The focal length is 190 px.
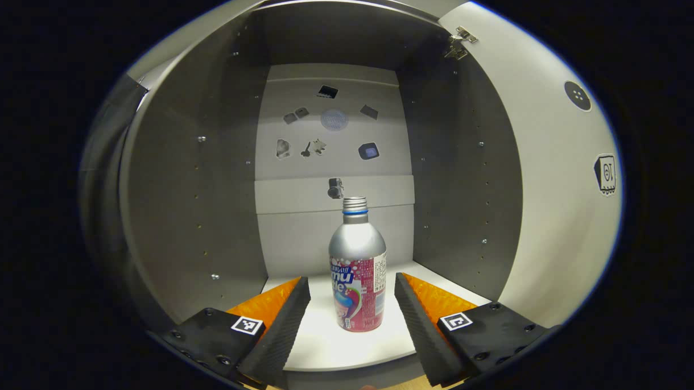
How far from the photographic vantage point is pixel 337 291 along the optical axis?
0.18 meters

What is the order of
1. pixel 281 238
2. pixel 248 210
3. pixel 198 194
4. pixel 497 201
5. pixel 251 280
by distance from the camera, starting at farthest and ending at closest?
1. pixel 281 238
2. pixel 248 210
3. pixel 251 280
4. pixel 497 201
5. pixel 198 194

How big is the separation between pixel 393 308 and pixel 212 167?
0.33 meters

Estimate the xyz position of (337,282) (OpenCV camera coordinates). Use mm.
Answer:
(-11, 108, 175)

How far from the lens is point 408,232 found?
403 millimetres

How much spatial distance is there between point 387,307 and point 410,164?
352mm

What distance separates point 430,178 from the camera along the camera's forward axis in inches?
13.59

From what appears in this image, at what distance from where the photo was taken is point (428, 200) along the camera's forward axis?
0.35 metres

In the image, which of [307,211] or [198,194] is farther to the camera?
[307,211]

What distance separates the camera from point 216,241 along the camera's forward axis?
0.567 feet

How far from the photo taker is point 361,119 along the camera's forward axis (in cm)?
40.7

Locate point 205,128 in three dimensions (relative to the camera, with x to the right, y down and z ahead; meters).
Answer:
(-0.162, -0.087, 0.148)

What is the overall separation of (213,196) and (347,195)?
0.26 metres

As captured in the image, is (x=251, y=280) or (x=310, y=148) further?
(x=310, y=148)

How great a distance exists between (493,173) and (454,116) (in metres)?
0.14

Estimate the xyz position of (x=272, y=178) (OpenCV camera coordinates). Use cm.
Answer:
(-15.6, -4.0, 35.7)

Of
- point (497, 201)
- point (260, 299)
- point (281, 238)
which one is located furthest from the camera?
point (281, 238)

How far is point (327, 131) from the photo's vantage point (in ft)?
1.28

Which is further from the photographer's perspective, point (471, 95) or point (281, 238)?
point (281, 238)

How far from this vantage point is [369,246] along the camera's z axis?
0.17 meters

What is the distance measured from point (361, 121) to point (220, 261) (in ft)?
1.39

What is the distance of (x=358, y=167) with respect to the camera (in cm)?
39.7

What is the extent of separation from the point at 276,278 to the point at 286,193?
21.8 centimetres
